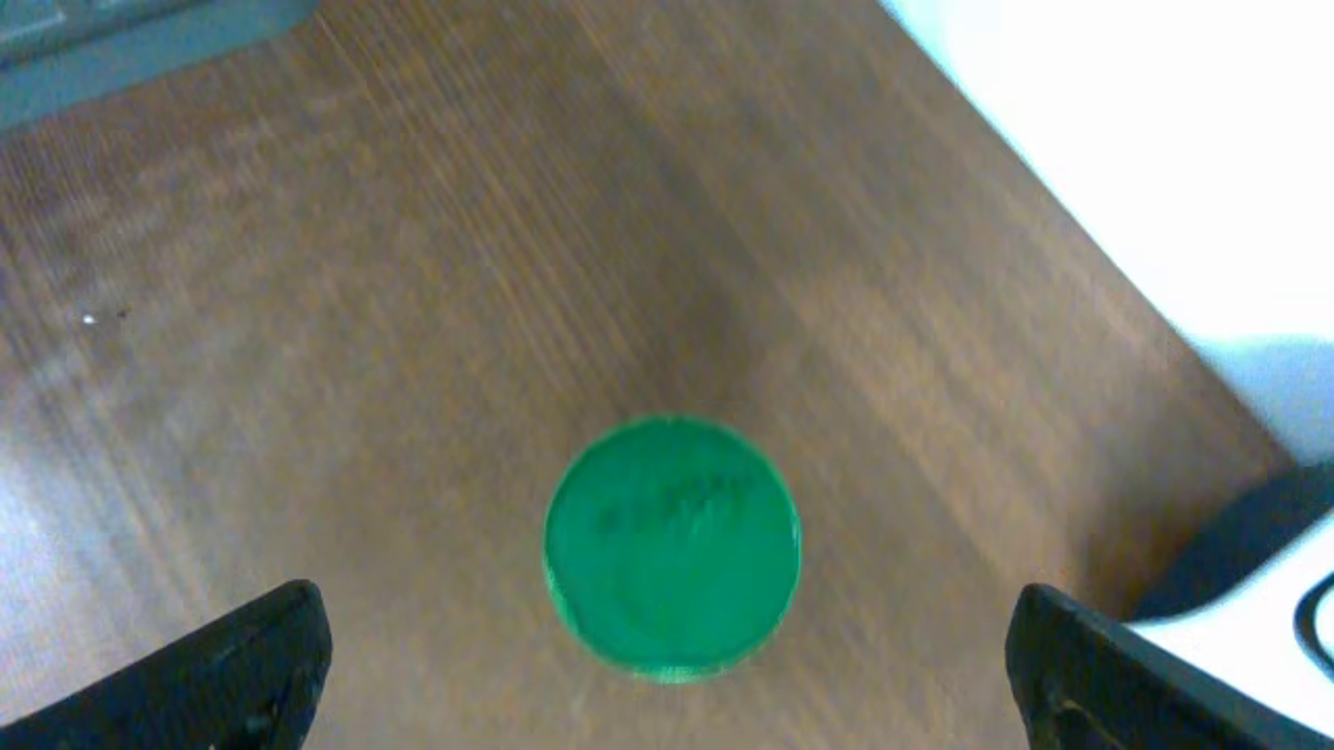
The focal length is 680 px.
width (the green-lidded jar): 6.4cm
